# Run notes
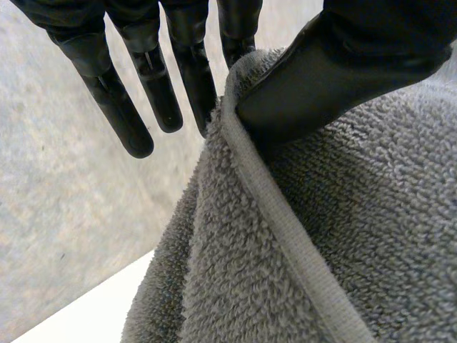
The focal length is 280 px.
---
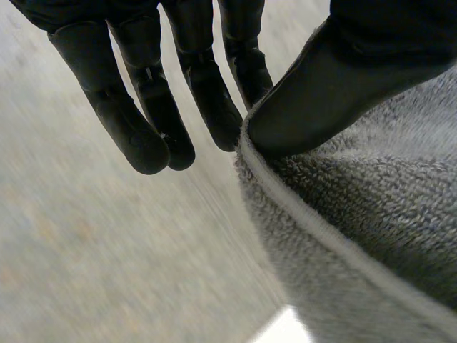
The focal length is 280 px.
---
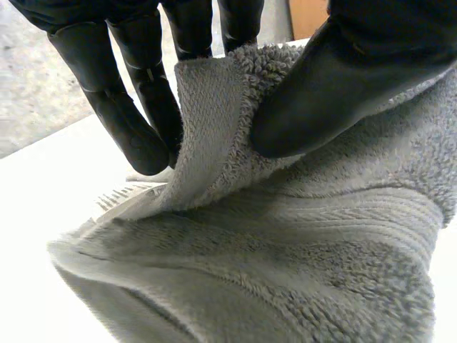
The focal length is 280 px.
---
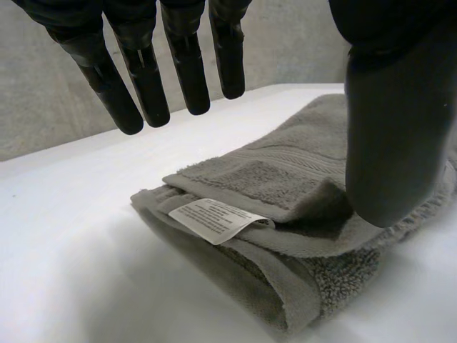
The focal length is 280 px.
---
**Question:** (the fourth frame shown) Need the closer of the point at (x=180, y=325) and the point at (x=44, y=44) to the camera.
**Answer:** That's the point at (x=180, y=325).

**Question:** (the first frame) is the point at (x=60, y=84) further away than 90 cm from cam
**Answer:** Nope

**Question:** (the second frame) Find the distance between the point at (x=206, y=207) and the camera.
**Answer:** Close to 64.3 cm.

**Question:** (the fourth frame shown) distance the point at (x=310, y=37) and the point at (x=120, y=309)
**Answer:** Best guess: 113.2 cm.

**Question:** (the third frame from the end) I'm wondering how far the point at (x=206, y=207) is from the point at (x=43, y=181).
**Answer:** ~33.2 cm

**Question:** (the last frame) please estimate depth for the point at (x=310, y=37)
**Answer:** Around 105.1 cm.

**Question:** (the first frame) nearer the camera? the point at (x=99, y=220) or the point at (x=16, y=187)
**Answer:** The point at (x=16, y=187) is closest.

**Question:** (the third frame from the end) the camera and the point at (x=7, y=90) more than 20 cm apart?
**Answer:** Yep

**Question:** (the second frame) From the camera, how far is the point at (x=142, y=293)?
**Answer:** Looks like 56.4 cm.

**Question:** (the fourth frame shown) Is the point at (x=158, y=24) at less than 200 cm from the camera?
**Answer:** Yep

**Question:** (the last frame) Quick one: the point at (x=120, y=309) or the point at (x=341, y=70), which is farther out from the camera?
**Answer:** That's the point at (x=341, y=70).

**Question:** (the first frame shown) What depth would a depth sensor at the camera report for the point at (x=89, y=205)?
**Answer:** Maybe 60.9 cm.

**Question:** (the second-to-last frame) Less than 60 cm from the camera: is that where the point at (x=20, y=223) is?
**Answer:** Yep

